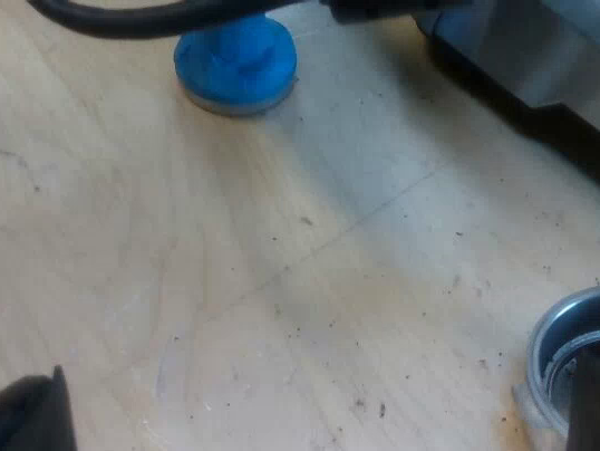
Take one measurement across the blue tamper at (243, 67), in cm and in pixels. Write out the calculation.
True span ≈ 4.8 cm
Opposite edges: (183, 85), (295, 53)
Span in pixels = sqrt((295 - 183)^2 + (85 - 53)^2) = 116 px
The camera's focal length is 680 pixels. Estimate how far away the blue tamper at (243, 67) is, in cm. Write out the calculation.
Depth = focal length * true span / span in pixels = 680 * 4.8 / 116 = 28.1 cm
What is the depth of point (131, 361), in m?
0.221
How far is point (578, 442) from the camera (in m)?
0.106
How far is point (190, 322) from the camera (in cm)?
23.0
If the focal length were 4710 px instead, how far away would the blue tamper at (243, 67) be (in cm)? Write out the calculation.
Depth = focal length * true span / span in pixels = 4710 * 4.8 / 116 = 194.9 cm
